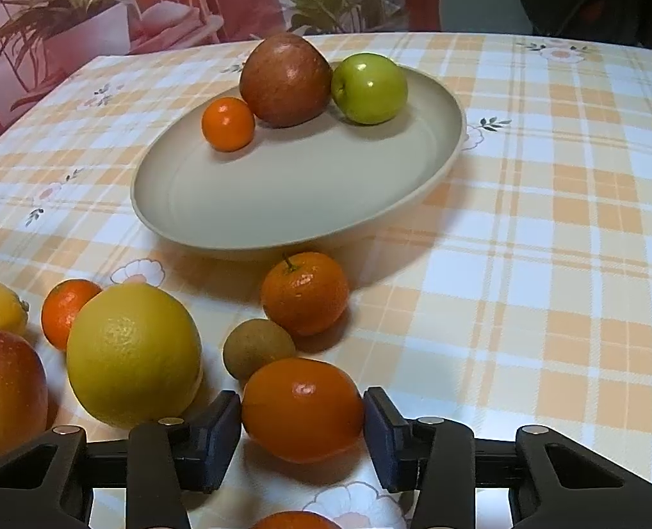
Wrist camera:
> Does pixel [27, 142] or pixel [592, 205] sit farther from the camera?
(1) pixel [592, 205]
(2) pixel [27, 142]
2
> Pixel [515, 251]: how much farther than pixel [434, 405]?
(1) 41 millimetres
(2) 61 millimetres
1
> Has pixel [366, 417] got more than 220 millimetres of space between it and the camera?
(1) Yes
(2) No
2
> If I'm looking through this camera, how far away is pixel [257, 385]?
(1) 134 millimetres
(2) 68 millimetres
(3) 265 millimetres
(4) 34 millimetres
1
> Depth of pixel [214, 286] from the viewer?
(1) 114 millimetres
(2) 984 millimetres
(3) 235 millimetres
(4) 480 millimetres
3
